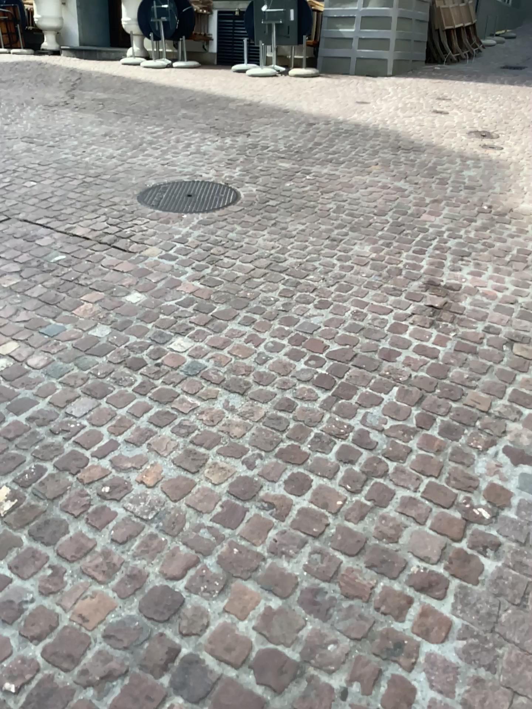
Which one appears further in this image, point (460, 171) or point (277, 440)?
point (460, 171)

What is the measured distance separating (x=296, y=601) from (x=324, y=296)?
1.69m

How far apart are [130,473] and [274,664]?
768mm

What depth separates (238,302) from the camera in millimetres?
2852

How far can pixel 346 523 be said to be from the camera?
1.73 m

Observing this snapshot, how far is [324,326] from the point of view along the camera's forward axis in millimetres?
2674

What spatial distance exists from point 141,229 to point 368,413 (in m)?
2.06

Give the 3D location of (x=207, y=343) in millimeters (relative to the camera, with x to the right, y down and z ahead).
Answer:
(-249, -14, 2537)

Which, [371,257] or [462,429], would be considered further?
[371,257]

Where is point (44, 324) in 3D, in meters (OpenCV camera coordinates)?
(-1.01, -0.10, 2.67)

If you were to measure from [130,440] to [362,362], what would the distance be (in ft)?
3.31

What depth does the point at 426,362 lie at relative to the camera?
2.45m

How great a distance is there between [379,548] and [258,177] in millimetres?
3445

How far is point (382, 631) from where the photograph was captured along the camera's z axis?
146 cm

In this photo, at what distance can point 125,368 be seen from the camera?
2.38 meters

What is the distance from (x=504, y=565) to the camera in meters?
1.63

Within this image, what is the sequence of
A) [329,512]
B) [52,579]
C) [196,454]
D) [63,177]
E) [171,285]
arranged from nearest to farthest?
[52,579]
[329,512]
[196,454]
[171,285]
[63,177]

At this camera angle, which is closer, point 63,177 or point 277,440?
point 277,440

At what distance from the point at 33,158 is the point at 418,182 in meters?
3.20

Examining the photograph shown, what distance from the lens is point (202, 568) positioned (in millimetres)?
1593

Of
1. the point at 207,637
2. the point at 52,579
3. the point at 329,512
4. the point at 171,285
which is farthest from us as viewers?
the point at 171,285

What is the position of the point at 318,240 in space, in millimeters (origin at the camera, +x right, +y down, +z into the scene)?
(324, -639, 3520)

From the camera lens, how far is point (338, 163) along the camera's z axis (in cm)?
494
